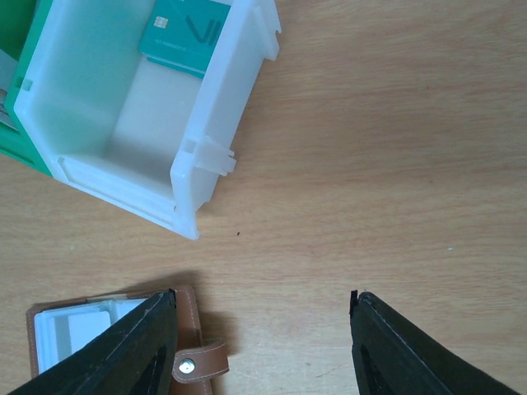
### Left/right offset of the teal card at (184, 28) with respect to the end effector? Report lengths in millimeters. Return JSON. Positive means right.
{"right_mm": -62}

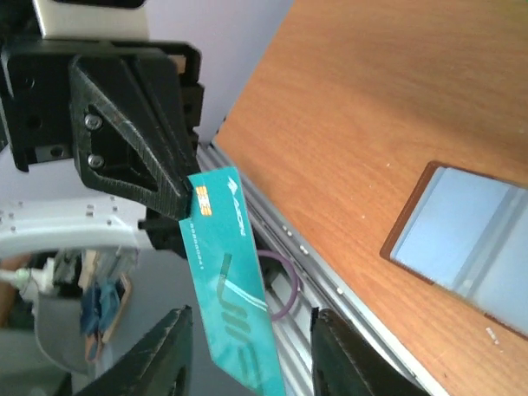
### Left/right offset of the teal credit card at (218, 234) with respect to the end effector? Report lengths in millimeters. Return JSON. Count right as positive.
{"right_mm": -12}

